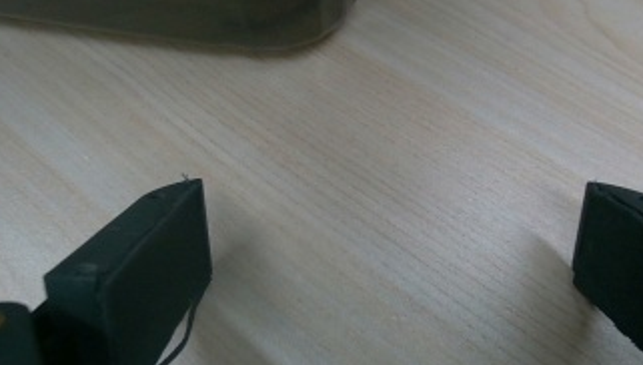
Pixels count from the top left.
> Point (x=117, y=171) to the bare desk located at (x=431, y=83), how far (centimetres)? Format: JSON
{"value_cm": 9.0}
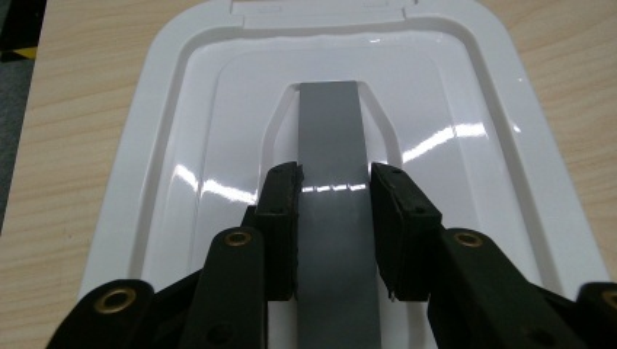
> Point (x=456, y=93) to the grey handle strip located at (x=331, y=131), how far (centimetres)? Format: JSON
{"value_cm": 6.9}
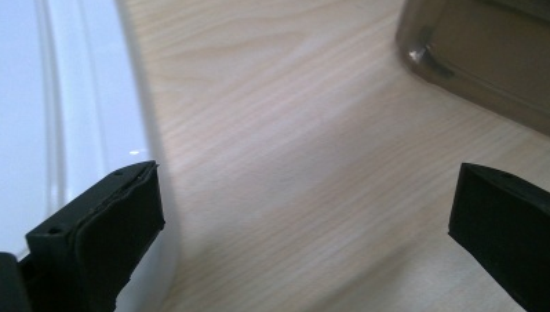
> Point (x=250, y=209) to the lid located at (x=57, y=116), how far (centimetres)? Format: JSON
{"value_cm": 9.8}
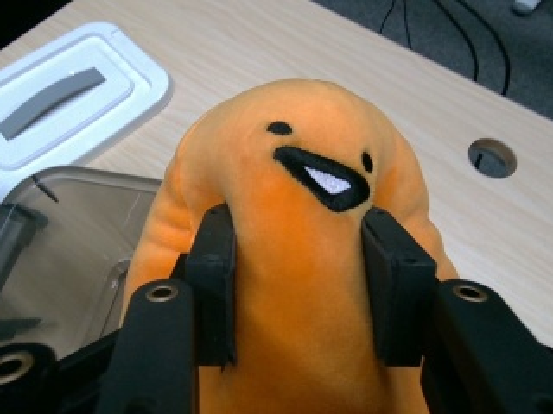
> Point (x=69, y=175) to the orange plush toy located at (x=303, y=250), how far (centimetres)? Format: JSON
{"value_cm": 21.8}
